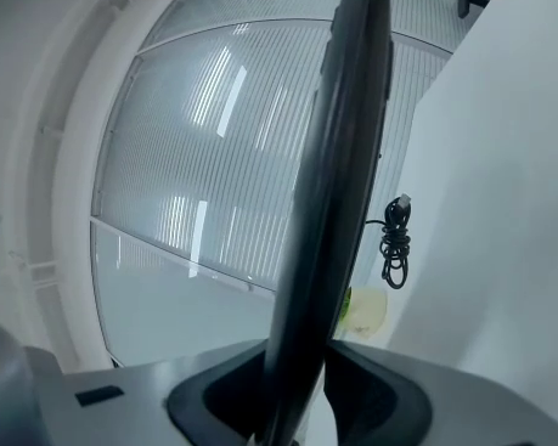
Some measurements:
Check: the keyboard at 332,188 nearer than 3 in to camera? Yes
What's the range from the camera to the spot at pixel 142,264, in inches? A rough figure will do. 30
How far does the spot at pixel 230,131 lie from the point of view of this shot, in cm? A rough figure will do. 64
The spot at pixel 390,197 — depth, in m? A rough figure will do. 0.50
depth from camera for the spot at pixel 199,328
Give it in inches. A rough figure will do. 27
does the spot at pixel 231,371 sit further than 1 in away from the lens Yes
